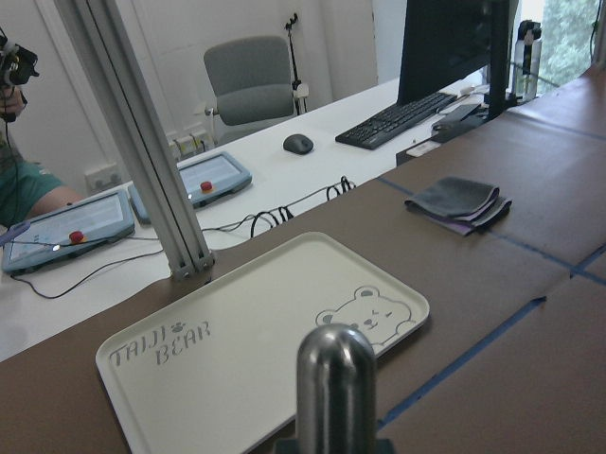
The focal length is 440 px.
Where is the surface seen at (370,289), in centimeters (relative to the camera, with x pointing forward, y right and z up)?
(61.1, 9.3, -8.4)

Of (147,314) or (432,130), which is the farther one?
(432,130)

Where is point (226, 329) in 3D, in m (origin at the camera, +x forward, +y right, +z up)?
(0.592, -0.103, -0.135)

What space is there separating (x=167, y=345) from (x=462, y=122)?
0.952 metres

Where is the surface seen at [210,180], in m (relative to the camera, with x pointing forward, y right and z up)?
(1.149, -0.242, 0.129)

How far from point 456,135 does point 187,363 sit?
823mm

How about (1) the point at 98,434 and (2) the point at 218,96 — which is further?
(2) the point at 218,96

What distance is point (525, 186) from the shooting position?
0.762 metres

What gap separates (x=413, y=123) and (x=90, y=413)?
3.593 ft

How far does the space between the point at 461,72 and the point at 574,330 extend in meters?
0.842

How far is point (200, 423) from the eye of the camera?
1.579 feet

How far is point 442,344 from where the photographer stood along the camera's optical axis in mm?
518

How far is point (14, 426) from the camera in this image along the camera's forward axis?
1.710 ft

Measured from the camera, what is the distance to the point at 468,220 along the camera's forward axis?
0.690m

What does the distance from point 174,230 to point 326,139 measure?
0.770 m

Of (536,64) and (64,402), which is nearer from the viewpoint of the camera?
(64,402)

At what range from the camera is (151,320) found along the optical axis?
629 mm

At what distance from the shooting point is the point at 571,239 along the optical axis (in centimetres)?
63.1

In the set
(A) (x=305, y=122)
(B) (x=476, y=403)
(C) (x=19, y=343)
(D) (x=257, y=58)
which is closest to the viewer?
(B) (x=476, y=403)

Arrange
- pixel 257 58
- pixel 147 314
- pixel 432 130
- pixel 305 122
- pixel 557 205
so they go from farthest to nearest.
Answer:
pixel 257 58 > pixel 305 122 > pixel 432 130 > pixel 557 205 > pixel 147 314

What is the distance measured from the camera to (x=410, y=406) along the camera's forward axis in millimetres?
461

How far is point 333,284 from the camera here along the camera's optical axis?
0.633 meters

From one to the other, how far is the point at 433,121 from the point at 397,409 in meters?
1.011
